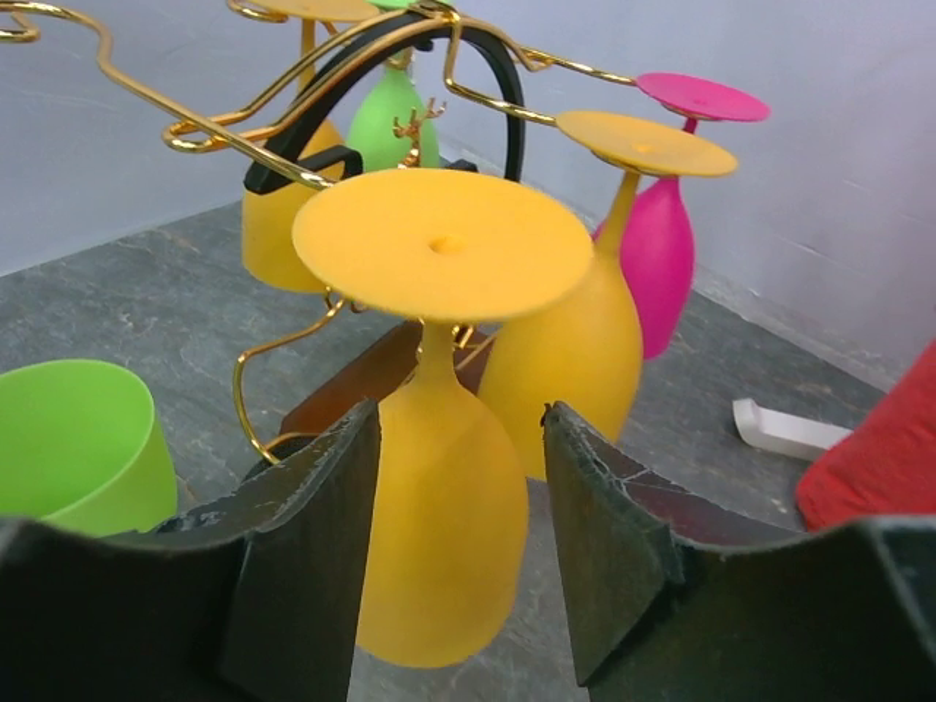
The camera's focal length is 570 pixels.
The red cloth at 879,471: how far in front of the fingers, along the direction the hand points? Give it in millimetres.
81 mm
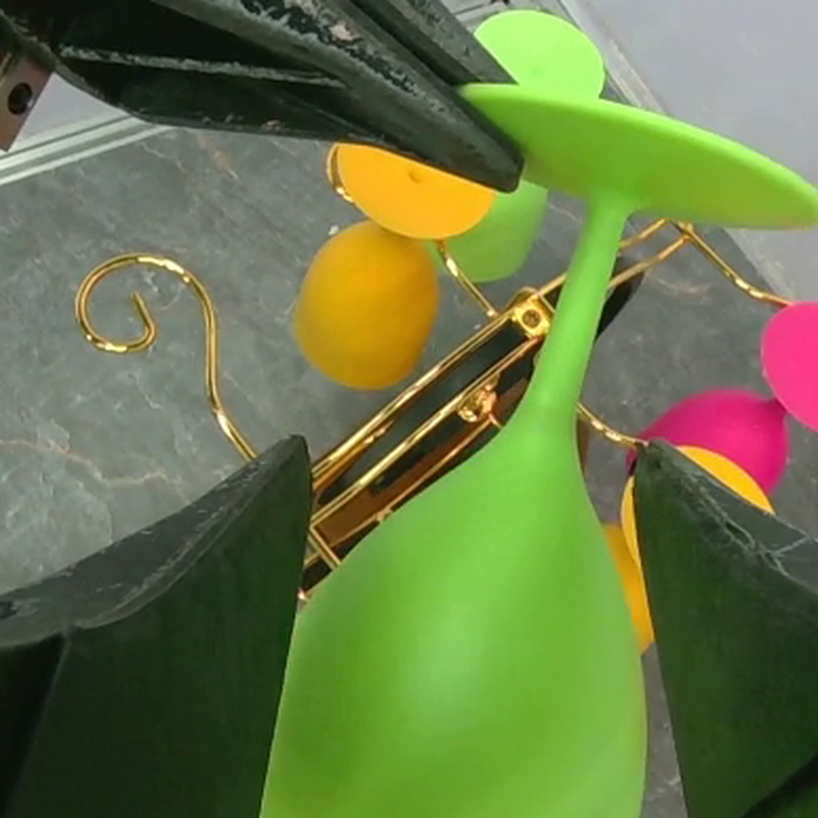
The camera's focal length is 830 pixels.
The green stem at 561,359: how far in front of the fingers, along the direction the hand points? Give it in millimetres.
19 mm
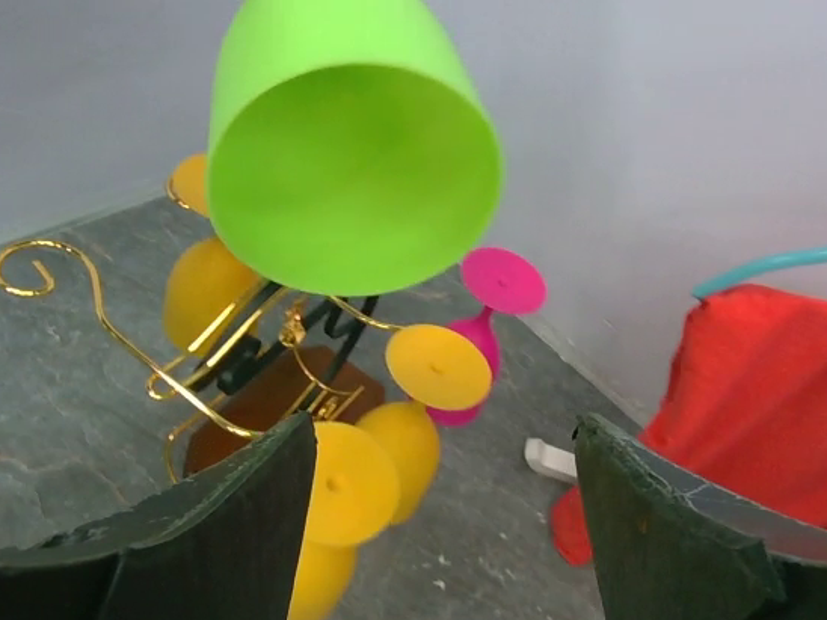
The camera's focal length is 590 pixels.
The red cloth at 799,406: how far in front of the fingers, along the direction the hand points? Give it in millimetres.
164 mm
